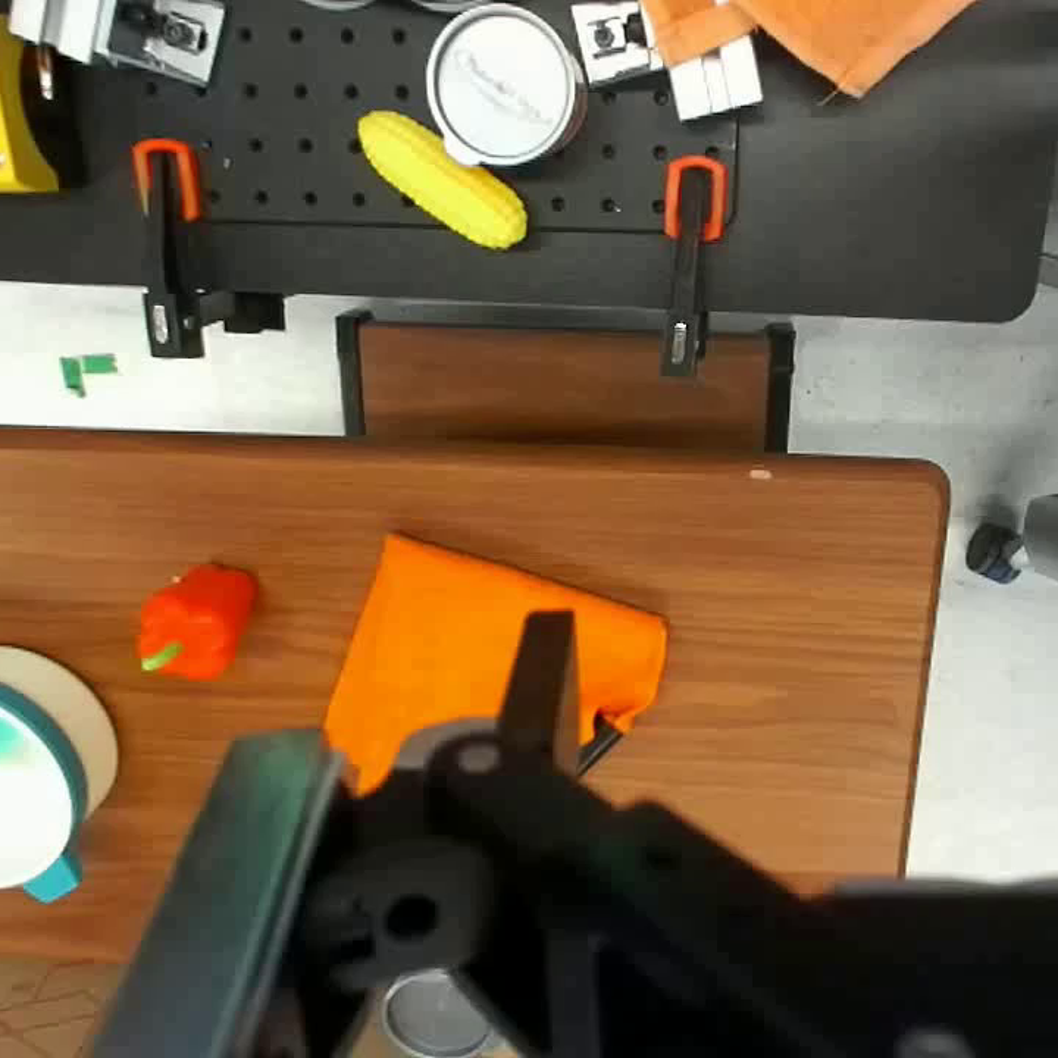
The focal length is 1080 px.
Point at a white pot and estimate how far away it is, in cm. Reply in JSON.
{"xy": [62, 704], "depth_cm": 58.7}
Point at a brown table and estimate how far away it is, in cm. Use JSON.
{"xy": [804, 661], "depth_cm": 58.1}
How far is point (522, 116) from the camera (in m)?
0.495
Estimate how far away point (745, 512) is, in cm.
55.3
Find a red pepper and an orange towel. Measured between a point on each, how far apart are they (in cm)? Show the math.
Red pepper: at (197, 619), depth ≈ 53.4 cm
Orange towel: at (470, 626), depth ≈ 57.6 cm
Difference across the image ≈ 12.7 cm
Depth difference = 57.6 - 53.4 = 4.2 cm
Straight-line distance = √(difference across the image² + depth difference²) = √(12.7² + 4.2²) = 13.4 cm
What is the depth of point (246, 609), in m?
0.573
